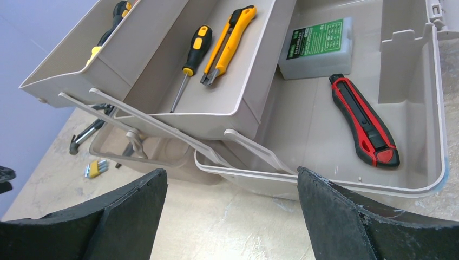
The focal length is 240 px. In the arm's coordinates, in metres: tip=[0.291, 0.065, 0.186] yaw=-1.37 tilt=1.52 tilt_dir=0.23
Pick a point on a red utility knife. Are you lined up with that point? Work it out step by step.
Red utility knife: pixel (364, 120)
Spot straight below the gripper: (302, 242)
Offset right in the picture ≈ 0.107 m
Offset up in the picture ≈ 0.122 m
Picture right, in the arm's axes = (cos(yaw), sin(yaw)) = (cos(-1.37), sin(-1.37)) = (0.199, -0.980)
Picture up, in the arm's axes = (-sin(yaw), cos(yaw)) = (0.980, 0.199)
Move = offset right × picture right + offset up × picture up = 0.107 × (0.199, -0.980) + 0.122 × (0.980, 0.199) = (0.141, -0.081) m
Target = tip + move = (0.291, 0.065) + (0.141, -0.081) = (0.432, -0.016) m
Length of the move = √(0.141² + (-0.081)²) = 0.163 m
Lined up (within 0.02 m)? 0.163 ≥ 0.02, so no
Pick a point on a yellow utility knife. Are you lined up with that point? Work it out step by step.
Yellow utility knife: pixel (228, 43)
Spot straight below the gripper: (302, 242)
Offset right in the picture ≈ -0.014 m
Offset up in the picture ≈ 0.200 m
Picture right, in the arm's axes = (cos(yaw), sin(yaw)) = (cos(-1.37), sin(-1.37)) = (0.199, -0.980)
Picture up, in the arm's axes = (-sin(yaw), cos(yaw)) = (0.980, 0.199)
Move = offset right × picture right + offset up × picture up = -0.014 × (0.199, -0.980) + 0.200 × (0.980, 0.199) = (0.193, 0.054) m
Target = tip + move = (0.291, 0.065) + (0.193, 0.054) = (0.484, 0.119) m
Length of the move = √(0.193² + 0.054²) = 0.200 m
Lined up (within 0.02 m)? 0.200 ≥ 0.02, so no
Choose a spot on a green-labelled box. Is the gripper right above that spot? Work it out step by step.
Green-labelled box: pixel (316, 47)
Spot straight below the gripper: (302, 242)
Offset right in the picture ≈ 0.085 m
Offset up in the picture ≈ 0.254 m
Picture right, in the arm's axes = (cos(yaw), sin(yaw)) = (cos(-1.37), sin(-1.37)) = (0.199, -0.980)
Picture up, in the arm's axes = (-sin(yaw), cos(yaw)) = (0.980, 0.199)
Move = offset right × picture right + offset up × picture up = 0.085 × (0.199, -0.980) + 0.254 × (0.980, 0.199) = (0.266, -0.033) m
Target = tip + move = (0.291, 0.065) + (0.266, -0.033) = (0.557, 0.032) m
Length of the move = √(0.266² + (-0.033)²) = 0.268 m
Lined up (within 0.02 m)? 0.268 ≥ 0.02, so no
